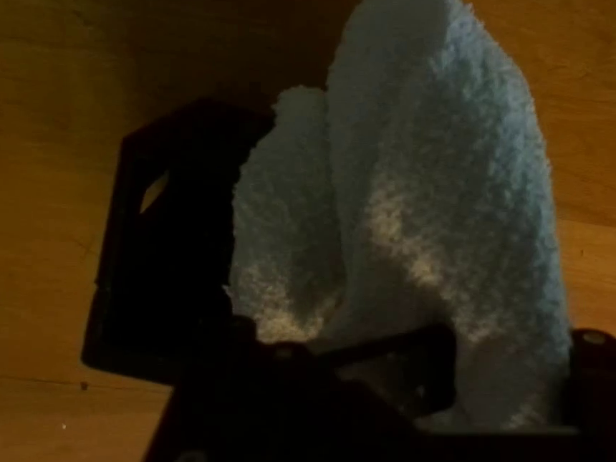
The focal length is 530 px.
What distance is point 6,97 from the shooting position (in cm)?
27.8

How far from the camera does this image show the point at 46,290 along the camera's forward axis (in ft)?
1.035

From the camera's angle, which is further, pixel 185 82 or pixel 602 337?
pixel 185 82

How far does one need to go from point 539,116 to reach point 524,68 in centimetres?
2.8

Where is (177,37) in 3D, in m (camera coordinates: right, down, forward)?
(-0.064, -0.096, 0.269)

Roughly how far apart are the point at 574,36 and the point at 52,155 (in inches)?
11.10

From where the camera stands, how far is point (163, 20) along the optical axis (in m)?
0.266

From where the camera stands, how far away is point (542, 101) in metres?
0.280

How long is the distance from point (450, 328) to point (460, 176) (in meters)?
0.038

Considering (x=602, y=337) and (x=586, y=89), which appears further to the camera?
(x=586, y=89)

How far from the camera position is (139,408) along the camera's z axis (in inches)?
13.57

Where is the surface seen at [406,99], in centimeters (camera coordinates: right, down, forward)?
(2.5, -3.3, 13.3)

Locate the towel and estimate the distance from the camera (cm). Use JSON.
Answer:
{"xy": [448, 193], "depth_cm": 12.9}

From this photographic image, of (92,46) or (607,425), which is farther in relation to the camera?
(92,46)

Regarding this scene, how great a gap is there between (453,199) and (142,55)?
202 mm

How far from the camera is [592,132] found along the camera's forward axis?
0.938 feet

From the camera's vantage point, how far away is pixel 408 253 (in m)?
0.132

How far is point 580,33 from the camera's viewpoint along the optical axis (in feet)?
0.881
